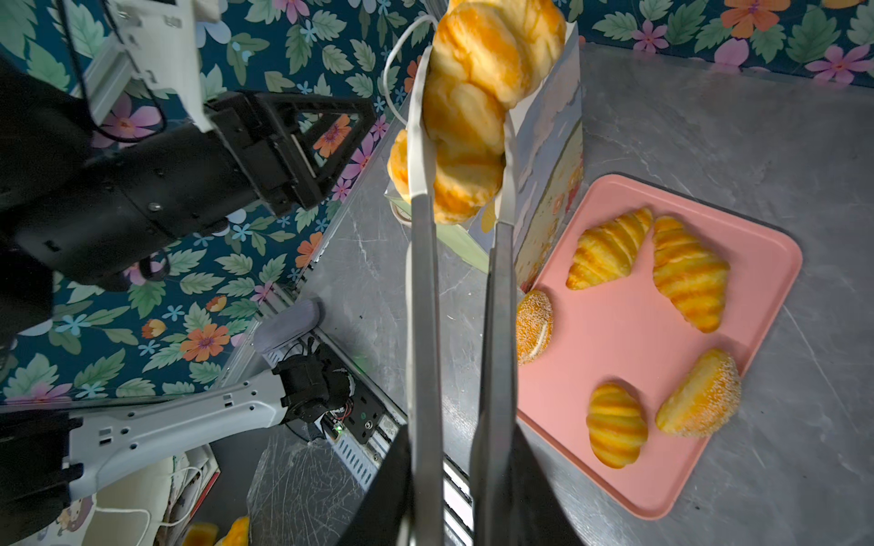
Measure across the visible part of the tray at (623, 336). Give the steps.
Actual size ~ 38.3 cm
Edges: (568, 459), (706, 206)
Apparent size = sqrt((706 - 568)**2 + (459 - 206)**2) = 288 px
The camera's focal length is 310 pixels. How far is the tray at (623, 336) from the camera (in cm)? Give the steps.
Depth = focal length * actual size / apparent size = 310 * 38.3 / 288 = 41.2 cm
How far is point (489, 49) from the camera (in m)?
0.130
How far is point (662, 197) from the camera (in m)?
0.459
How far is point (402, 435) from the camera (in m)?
0.078
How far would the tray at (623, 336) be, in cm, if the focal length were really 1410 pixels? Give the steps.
Depth = focal length * actual size / apparent size = 1410 * 38.3 / 288 = 187.5 cm
